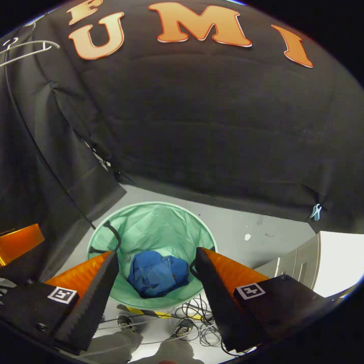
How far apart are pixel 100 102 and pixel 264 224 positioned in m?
1.275

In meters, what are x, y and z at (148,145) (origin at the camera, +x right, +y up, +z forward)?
(-0.171, 0.222, 0.828)

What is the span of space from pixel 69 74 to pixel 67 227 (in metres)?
1.122

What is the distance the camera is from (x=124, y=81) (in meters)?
0.539

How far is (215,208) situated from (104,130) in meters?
0.901

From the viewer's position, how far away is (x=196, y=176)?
94.1 cm

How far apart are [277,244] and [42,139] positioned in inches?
62.96

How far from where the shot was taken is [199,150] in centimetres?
78.6

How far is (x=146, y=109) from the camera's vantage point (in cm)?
65.2

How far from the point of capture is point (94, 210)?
1.050 metres

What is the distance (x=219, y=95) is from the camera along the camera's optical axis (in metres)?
0.538

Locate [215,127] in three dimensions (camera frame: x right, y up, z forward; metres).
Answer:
(0.152, 0.265, 0.667)

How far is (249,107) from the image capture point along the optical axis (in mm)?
546

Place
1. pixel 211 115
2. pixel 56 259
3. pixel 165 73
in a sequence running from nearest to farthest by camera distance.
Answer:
pixel 165 73
pixel 211 115
pixel 56 259

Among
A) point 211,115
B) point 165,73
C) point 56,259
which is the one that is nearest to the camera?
point 165,73

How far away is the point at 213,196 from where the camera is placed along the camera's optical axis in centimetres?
104.4

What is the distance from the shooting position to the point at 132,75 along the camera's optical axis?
514 mm

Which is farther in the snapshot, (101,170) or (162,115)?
(101,170)

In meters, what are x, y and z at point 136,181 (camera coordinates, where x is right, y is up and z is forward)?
(-0.317, 0.011, 1.109)

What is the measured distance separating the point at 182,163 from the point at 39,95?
3.112ft

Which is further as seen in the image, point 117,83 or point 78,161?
point 78,161

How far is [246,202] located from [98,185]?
1.021 m

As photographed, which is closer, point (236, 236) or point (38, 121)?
point (38, 121)
